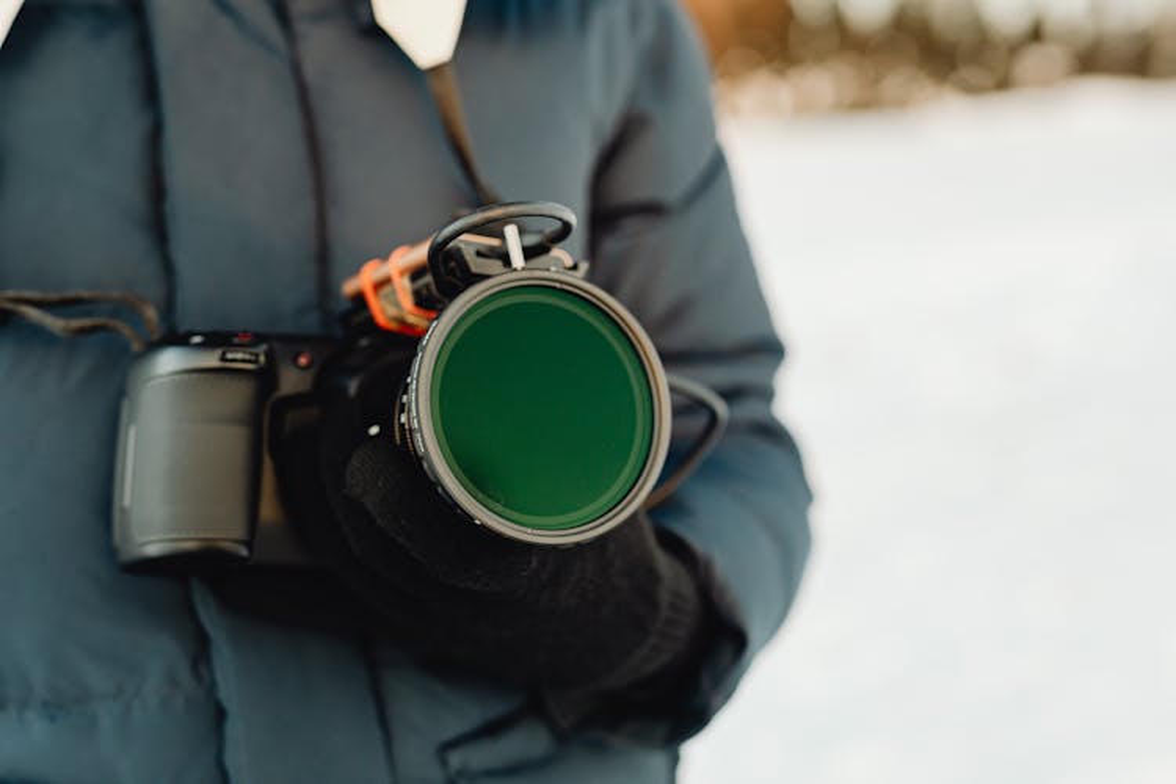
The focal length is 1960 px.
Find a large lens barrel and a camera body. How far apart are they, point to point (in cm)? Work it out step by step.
Large lens barrel: pixel (540, 406), depth: about 62.0 cm
Camera body: pixel (210, 449), depth: about 66.1 cm
Gap across the image: about 11.3 cm
Depth gap = 66.1 - 62.0 = 4.1 cm
Distance = sqrt(gap across the image^2 + depth gap^2) = sqrt(11.3^2 + 4.1^2) = 12.0 cm
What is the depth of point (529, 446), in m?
0.618
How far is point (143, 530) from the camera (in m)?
0.659
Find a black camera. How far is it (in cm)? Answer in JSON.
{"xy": [414, 381], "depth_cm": 59.6}
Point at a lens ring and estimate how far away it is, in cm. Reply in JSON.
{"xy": [435, 446], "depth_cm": 59.3}
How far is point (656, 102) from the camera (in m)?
0.809
